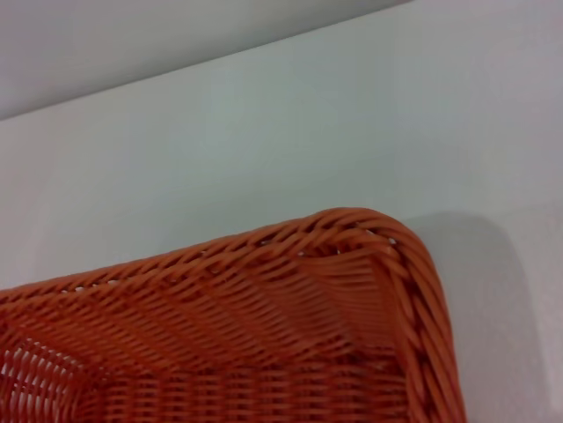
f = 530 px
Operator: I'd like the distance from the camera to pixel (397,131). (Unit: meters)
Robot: 0.327
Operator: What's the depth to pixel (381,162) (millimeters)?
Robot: 323
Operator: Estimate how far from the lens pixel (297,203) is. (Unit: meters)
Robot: 0.337
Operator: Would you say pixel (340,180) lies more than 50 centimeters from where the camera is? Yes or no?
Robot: No.
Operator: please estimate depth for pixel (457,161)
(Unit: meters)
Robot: 0.303
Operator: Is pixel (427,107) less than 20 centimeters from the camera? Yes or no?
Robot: No.
